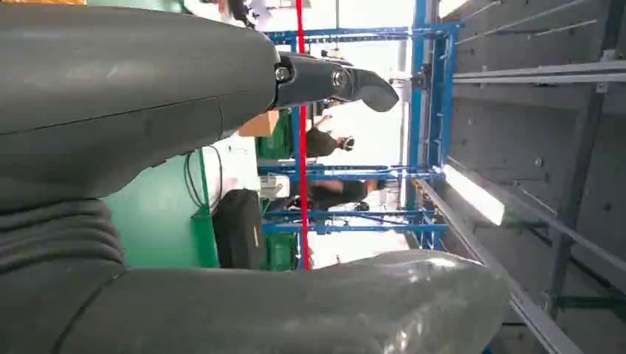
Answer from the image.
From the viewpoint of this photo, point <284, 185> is 1219 millimetres away.
